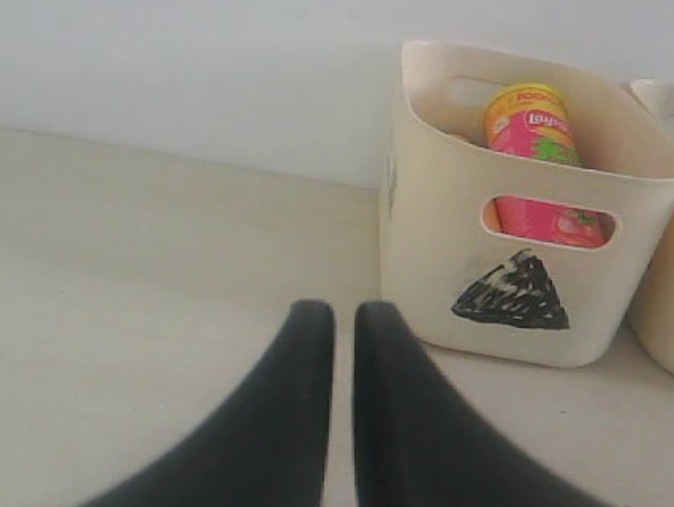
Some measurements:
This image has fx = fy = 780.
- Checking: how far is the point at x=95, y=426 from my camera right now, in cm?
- 38.9 cm
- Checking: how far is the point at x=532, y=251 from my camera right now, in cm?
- 44.4 cm
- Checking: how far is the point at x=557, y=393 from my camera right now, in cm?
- 47.4 cm
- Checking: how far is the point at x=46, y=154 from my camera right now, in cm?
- 64.0 cm
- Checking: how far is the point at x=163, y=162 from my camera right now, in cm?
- 66.5 cm
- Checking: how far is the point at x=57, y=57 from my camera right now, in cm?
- 63.6 cm
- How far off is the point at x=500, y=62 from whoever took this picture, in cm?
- 62.7 cm
